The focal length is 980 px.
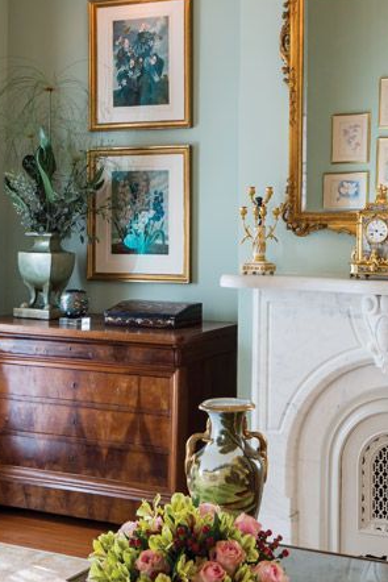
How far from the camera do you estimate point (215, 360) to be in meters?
4.06

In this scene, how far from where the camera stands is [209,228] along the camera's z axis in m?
4.28

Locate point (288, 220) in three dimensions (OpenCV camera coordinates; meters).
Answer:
(0.35, -0.26, 3.63)

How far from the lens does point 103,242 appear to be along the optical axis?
454 centimetres

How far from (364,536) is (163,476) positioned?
32.5 inches

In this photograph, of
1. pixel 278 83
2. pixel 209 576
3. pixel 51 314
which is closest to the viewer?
pixel 209 576

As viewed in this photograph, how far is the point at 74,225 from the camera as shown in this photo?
4575mm

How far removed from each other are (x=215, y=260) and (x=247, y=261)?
1.98ft

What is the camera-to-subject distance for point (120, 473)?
13.1 feet

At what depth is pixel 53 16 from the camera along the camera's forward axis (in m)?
4.65

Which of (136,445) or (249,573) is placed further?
(136,445)

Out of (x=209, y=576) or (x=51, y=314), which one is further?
(x=51, y=314)

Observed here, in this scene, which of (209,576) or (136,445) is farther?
(136,445)

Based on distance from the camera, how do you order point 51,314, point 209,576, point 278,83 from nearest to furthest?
point 209,576, point 278,83, point 51,314

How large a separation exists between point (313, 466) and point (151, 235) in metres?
1.36

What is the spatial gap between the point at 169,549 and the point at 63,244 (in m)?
3.09

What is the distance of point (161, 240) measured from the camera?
173 inches

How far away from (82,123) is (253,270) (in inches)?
55.0

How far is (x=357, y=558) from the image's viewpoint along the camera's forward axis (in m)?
2.32

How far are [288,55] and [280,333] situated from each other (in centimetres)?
103

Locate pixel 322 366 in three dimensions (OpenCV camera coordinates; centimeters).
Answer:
(46, 27, 352)

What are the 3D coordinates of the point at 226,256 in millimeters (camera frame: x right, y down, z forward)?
(143, -153, 4210)

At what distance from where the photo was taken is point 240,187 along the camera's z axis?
3.82 meters
